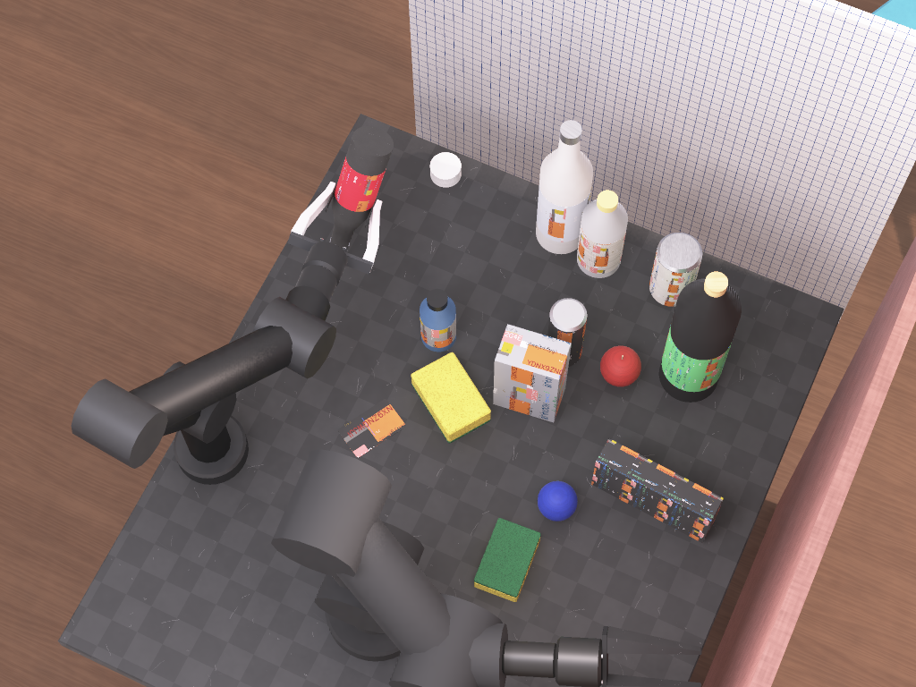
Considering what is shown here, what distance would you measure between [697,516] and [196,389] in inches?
27.77

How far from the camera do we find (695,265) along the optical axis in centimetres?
242.9

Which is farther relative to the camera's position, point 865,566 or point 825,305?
point 865,566

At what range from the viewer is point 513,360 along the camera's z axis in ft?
7.628

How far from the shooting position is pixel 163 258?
3568mm

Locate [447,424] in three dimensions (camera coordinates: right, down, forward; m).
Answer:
(-0.015, 0.116, 2.420)

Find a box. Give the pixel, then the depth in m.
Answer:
(656, 490), 2.311 m

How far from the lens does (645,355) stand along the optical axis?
2503 millimetres

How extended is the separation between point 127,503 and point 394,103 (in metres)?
1.060

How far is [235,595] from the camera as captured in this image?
2358 mm

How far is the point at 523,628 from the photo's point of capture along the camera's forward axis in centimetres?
233.6

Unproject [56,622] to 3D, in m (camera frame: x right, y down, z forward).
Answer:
(-0.773, 0.537, 3.249)

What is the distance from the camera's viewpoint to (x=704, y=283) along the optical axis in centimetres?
221.8

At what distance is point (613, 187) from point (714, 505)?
81.1 cm

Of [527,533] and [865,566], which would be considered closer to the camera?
[527,533]

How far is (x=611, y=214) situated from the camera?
2415 millimetres

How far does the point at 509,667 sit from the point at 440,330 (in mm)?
588

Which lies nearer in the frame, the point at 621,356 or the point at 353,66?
the point at 621,356

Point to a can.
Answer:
(674,267)
